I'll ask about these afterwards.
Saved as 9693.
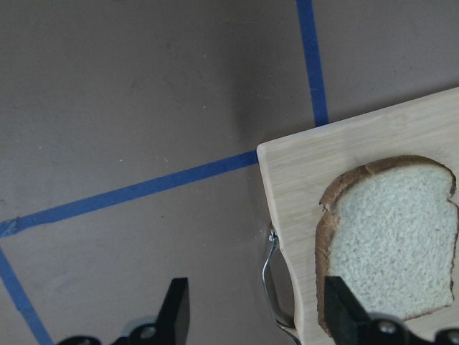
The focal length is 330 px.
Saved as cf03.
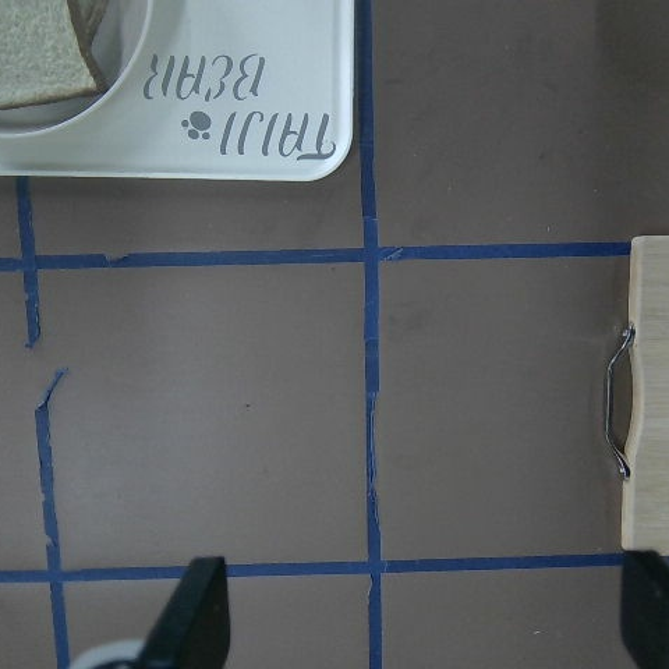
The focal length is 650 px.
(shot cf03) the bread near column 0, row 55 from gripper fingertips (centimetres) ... 43
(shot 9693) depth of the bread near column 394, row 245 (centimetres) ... 24
